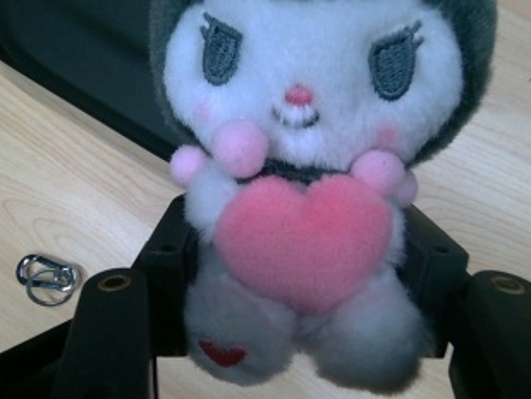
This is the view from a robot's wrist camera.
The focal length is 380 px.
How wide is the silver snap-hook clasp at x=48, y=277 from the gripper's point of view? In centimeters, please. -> about 4.5 centimetres
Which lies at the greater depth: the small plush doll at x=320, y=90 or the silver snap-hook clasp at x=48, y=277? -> the silver snap-hook clasp
